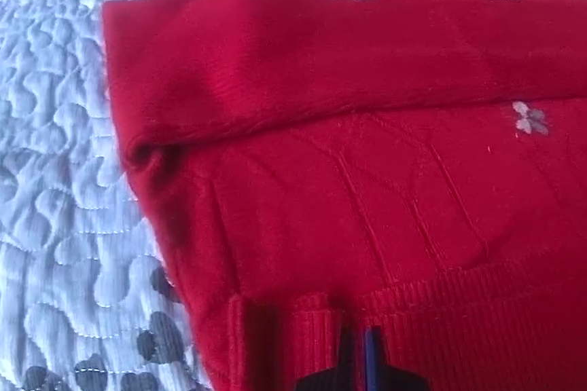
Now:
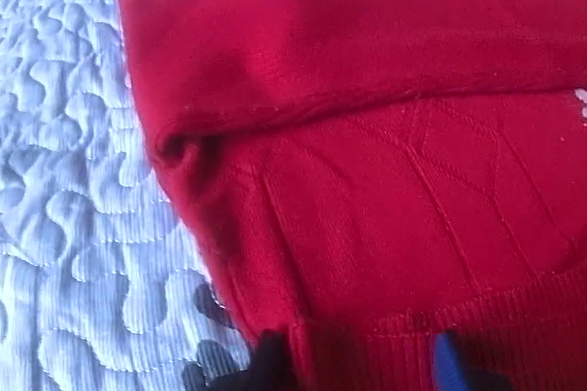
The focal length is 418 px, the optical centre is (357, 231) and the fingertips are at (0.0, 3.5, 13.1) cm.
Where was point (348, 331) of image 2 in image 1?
[272, 307]
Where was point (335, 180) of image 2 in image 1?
[273, 183]
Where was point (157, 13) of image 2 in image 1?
[134, 33]
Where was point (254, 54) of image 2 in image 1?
[213, 73]
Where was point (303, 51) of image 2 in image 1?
[256, 70]
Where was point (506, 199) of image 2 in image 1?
[425, 203]
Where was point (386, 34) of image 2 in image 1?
[335, 53]
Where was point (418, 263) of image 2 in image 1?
[338, 255]
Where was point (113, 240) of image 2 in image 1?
[90, 231]
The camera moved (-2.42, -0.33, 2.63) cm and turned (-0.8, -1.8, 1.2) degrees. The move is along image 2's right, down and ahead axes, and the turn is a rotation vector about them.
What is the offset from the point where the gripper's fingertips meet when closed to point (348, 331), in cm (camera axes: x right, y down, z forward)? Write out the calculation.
Match in image 1: (272, 307)
Lens distortion: small
Corrected for the turn = (272, 307) rotated by (0.8, 1.8, -1.2) degrees = (287, 302)
Shift in x = 287 − 348 = -61 px
Pixels from centre = 287 − 357 = -70 px
Depth = (focal length × move right − pixels from centre × move ahead) / shift = (418 × (-2.42) − (-70) × 2.63) / (-61) = (-1011.56 − (-184.1)) / (-61) = -827.46 / (-61) = 13.6 cm
Right of the camera = (x − centre x) × depth / focal length = (348 − 357) × 13.6 / 418 = -0.3 cm
Down from the camera = (y − centre y) × depth / focal length = (331 − 231) × 13.6 / 418 = 3.3 cm
From the fingertips = (right, down, depth) − fingertips = (-0.3, 3.3, 13.6) − (0.0, 3.5, 13.1) = (-0.3, -0.2, 0.5) cm
Would the fingertips close on that exact spot? yes
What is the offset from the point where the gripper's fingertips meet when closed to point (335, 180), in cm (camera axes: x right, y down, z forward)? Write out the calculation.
Match in image 1: (273, 183)
Lens distortion: small
Corrected for the turn = (273, 183) rotated by (0.8, 1.8, -1.2) degrees = (285, 179)
Shift in x = 285 − 335 = -50 px
Pixels from centre = 285 − 357 = -72 px
Depth = (focal length × move right − pixels from centre × move ahead) / shift = (418 × (-2.42) − (-72) × 2.63) / (-50) = (-1011.56 − (-189.36)) / (-50) = -822.2 / (-50) = 16.4 cm
Right of the camera = (x − centre x) × depth / focal length = (335 − 357) × 16.4 / 418 = -0.9 cm
Down from the camera = (y − centre y) × depth / focal length = (180 − 231) × 16.4 / 418 = -2.0 cm
From the fingertips = (right, down, depth) − fingertips = (-0.9, -2.0, 16.4) − (0.0, 3.5, 13.1) = (-0.9, -5.5, 3.3) cm
Would the fingertips close on that exact spot? no
